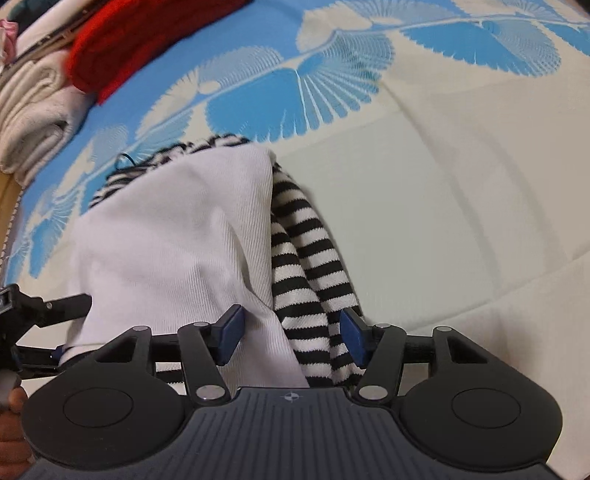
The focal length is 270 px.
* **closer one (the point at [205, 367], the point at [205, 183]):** point at [205, 367]
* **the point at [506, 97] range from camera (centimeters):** 17.9
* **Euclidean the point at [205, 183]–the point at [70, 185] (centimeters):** 50.3
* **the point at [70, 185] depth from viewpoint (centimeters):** 43.8
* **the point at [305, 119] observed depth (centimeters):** 25.0
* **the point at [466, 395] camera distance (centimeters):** 4.9
